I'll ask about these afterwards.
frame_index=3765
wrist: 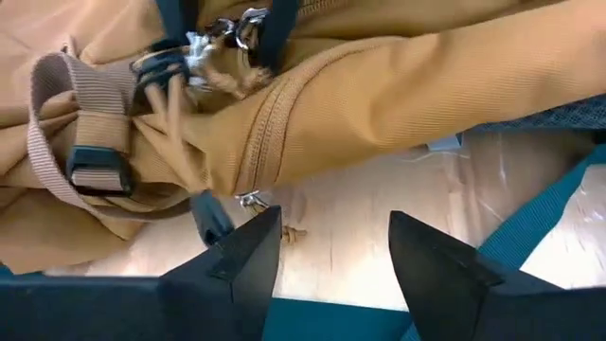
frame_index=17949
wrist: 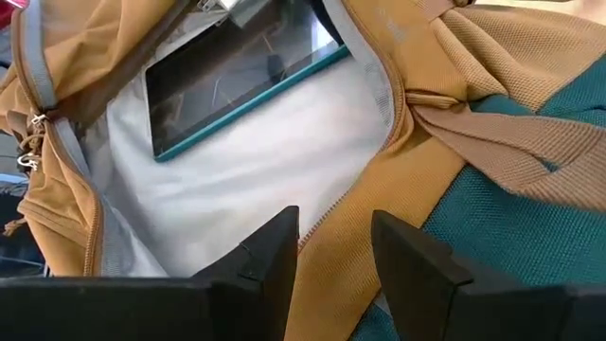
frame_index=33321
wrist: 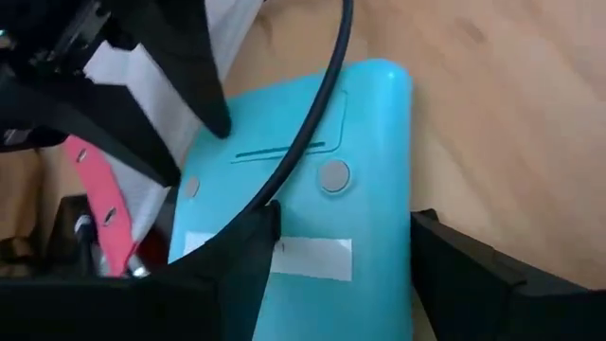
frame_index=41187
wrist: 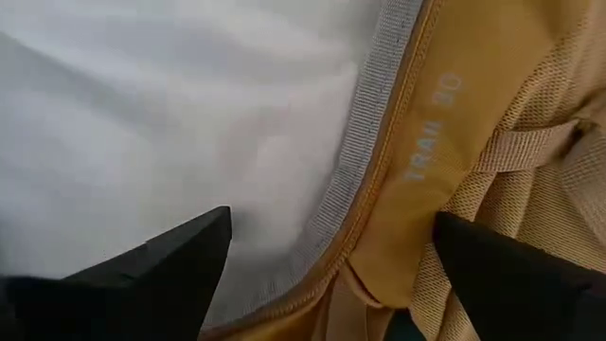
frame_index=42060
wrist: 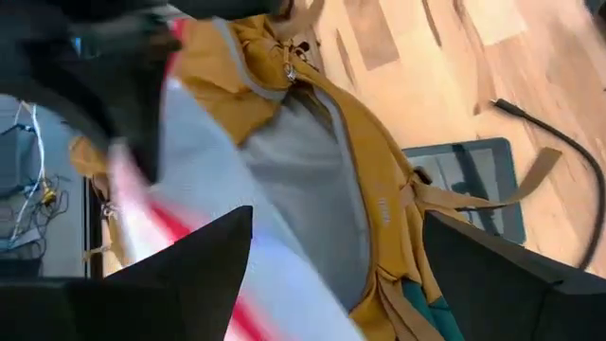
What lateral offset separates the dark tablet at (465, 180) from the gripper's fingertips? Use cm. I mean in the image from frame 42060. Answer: Right: 15.7cm
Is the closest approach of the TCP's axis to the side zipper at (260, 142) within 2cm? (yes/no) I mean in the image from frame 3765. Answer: No
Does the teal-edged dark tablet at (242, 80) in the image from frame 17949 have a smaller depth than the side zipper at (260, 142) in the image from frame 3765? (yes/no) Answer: No
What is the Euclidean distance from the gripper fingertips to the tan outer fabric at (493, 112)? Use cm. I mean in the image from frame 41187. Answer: 6.2cm
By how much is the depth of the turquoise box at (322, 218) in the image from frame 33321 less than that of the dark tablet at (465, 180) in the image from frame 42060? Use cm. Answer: 22.5cm
